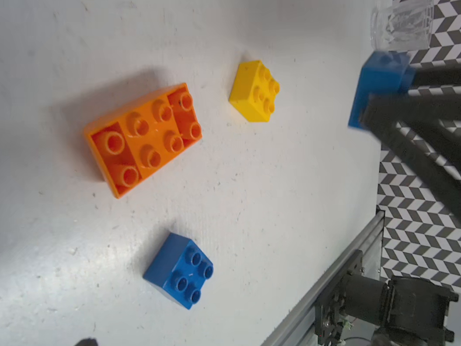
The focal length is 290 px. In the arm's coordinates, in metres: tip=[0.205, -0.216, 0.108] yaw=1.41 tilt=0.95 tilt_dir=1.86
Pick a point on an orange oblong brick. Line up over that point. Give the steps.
Orange oblong brick: at (135, 139)
Spot straight below the gripper: (78, 269)
Gap right in the picture ≈ 0.021 m
Gap up in the picture ≈ 0.061 m
Picture right, in the arm's axes = (cos(yaw), sin(yaw)) = (cos(1.41), sin(1.41)) = (0.160, 0.987)
Picture up, in the arm's axes = (-sin(yaw), cos(yaw)) = (-0.987, 0.160)
Move = gap right × picture right + gap up × picture up = 0.021 × (0.160, 0.987) + 0.061 × (-0.987, 0.160) = (-0.057, 0.030) m
New position = tip + move = (0.205, -0.216) + (-0.057, 0.030) = (0.148, -0.186) m
Distance to move = √((-0.057)² + 0.030²) = 0.064 m
Lined up before the move (within 0.02 m)? 0.064 ≥ 0.02, so no
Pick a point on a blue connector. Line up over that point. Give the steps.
Blue connector: at (386, 77)
Spot straight below the gripper: (78, 269)
Gap right in the picture ≈ 0.109 m
Gap up in the picture ≈ 0.092 m
Picture right, in the arm's axes = (cos(yaw), sin(yaw)) = (cos(1.41), sin(1.41)) = (0.160, 0.987)
Picture up, in the arm's axes = (-sin(yaw), cos(yaw)) = (-0.987, 0.160)
Move = gap right × picture right + gap up × picture up = 0.109 × (0.160, 0.987) + 0.092 × (-0.987, 0.160) = (-0.073, 0.122) m
New position = tip + move = (0.205, -0.216) + (-0.073, 0.122) = (0.132, -0.094) m
Distance to move = √((-0.073)² + 0.122²) = 0.142 m
Lined up before the move (within 0.02 m)? 0.142 ≥ 0.02, so no
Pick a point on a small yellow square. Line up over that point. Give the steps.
Small yellow square: at (255, 91)
Spot straight below the gripper: (78, 269)
Gap right in the picture ≈ 0.124 m
Gap up in the picture ≈ 0.095 m
Picture right, in the arm's axes = (cos(yaw), sin(yaw)) = (cos(1.41), sin(1.41)) = (0.160, 0.987)
Picture up, in the arm's axes = (-sin(yaw), cos(yaw)) = (-0.987, 0.160)
Move = gap right × picture right + gap up × picture up = 0.124 × (0.160, 0.987) + 0.095 × (-0.987, 0.160) = (-0.074, 0.138) m
New position = tip + move = (0.205, -0.216) + (-0.074, 0.138) = (0.131, -0.078) m
Distance to move = √((-0.074)² + 0.138²) = 0.157 m
Lined up before the move (within 0.02 m)? 0.157 ≥ 0.02, so no
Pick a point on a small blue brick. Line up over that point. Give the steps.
Small blue brick: at (179, 270)
Spot straight below the gripper: (78, 269)
Gap right in the picture ≈ 0.054 m
Gap up in the picture ≈ -0.014 m
Picture right, in the arm's axes = (cos(yaw), sin(yaw)) = (cos(1.41), sin(1.41)) = (0.160, 0.987)
Picture up, in the arm's axes = (-sin(yaw), cos(yaw)) = (-0.987, 0.160)
Move = gap right × picture right + gap up × picture up = 0.054 × (0.160, 0.987) + (-0.014) × (-0.987, 0.160) = (0.022, 0.051) m
New position = tip + move = (0.205, -0.216) + (0.022, 0.051) = (0.227, -0.165) m
Distance to move = √(0.022² + 0.051²) = 0.056 m
Lined up before the move (within 0.02 m)? 0.056 ≥ 0.02, so no
